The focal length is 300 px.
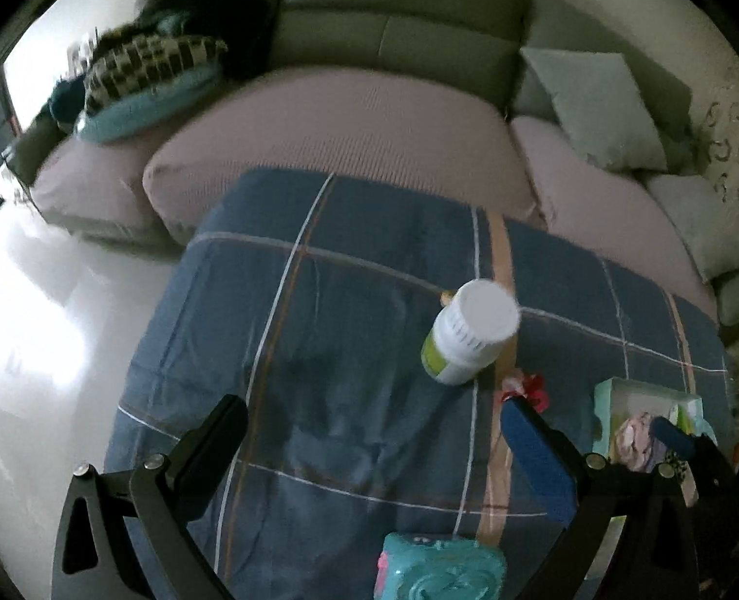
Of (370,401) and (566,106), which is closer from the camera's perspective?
(370,401)

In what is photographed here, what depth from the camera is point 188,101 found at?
19.65 inches

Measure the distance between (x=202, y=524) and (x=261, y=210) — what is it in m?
0.330

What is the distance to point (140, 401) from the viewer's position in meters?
0.202

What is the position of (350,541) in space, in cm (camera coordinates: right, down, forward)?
(-1.6, 18.9, 17.8)

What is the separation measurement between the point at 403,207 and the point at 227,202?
22.3 centimetres

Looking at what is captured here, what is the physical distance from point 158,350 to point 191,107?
0.638 meters

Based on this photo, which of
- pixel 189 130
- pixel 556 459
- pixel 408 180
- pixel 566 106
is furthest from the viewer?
pixel 566 106

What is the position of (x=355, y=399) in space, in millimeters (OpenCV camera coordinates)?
(-12, 83, 241)

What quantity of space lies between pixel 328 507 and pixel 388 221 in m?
0.297

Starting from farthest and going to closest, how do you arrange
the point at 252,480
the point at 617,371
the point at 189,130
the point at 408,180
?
the point at 189,130 > the point at 408,180 > the point at 617,371 > the point at 252,480

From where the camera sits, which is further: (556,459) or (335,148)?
(335,148)

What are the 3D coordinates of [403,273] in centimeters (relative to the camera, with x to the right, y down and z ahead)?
(3.4, -2.7, 30.3)

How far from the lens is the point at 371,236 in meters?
0.323

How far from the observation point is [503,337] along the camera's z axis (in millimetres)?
180

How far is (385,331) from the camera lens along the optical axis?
0.270 meters

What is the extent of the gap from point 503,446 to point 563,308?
0.591ft

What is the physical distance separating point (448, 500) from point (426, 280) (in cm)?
21.4

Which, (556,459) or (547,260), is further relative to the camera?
(547,260)

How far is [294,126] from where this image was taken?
0.445m

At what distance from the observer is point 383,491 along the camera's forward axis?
0.203 m

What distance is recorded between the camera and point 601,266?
14.03 inches

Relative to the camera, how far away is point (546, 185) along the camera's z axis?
1.570 ft
